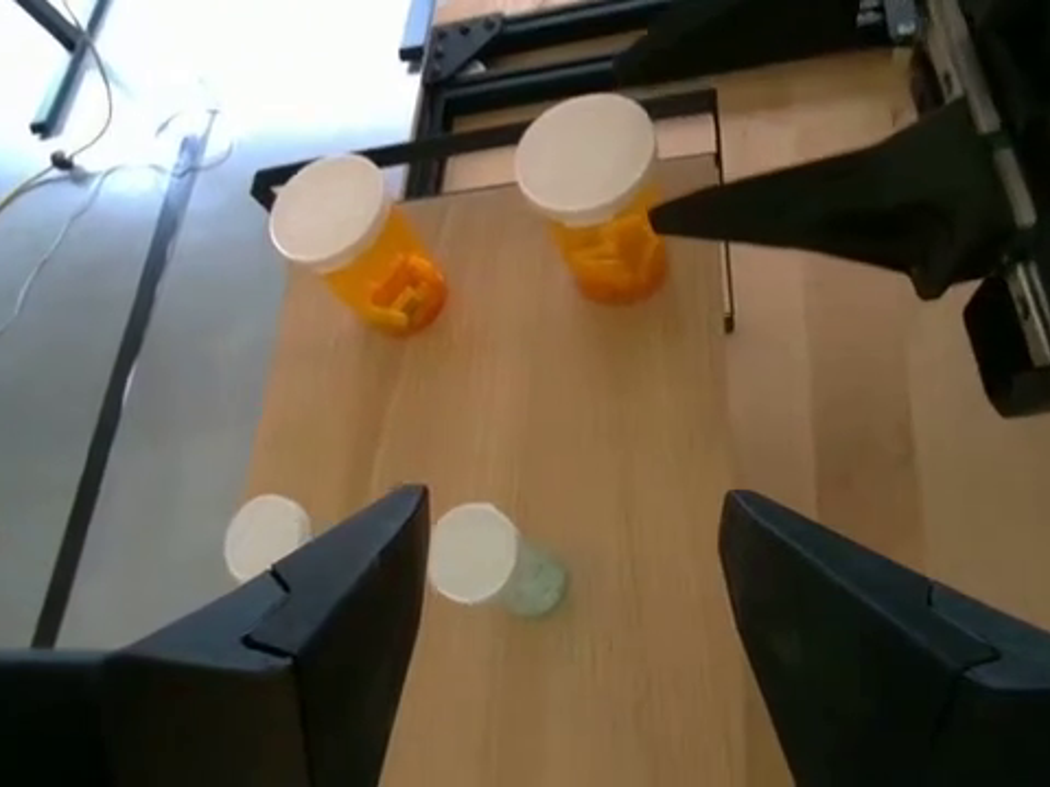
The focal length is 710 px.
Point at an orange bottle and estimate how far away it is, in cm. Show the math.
Location: (340, 226)
Edges: (304, 170), (402, 333)
Size in the image = √((402 − 304)² + (333 − 170)²) = 190 px
Actual size ≈ 7.7 cm
Distance = focal length × actual size / size in the image = 710 × 7.7 / 190 = 28.8 cm
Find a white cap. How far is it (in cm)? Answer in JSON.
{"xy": [587, 149], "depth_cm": 24.8}
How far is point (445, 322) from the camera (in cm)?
31.6
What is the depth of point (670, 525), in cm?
25.0
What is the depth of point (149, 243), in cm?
179.0
